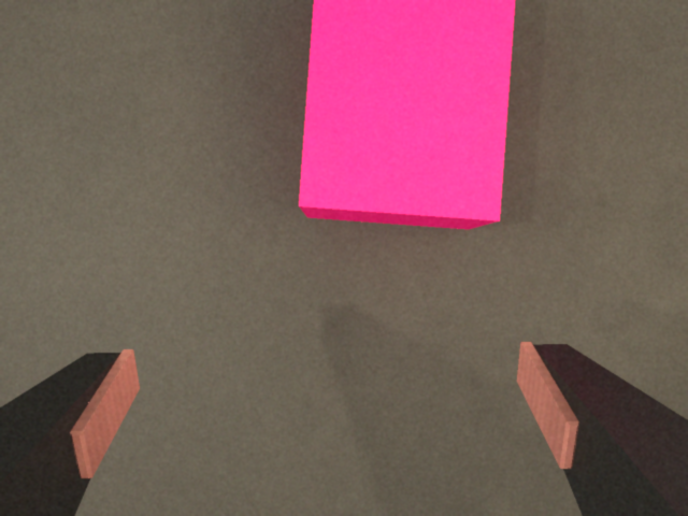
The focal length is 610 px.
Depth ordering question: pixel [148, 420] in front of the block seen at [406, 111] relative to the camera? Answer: no
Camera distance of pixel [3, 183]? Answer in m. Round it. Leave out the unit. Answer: 0.22
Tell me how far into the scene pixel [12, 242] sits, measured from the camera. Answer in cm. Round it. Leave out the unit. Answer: 22
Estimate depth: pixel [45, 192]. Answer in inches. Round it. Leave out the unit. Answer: 8
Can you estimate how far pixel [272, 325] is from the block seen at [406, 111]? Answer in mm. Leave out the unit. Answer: 89
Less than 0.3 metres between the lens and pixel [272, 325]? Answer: yes
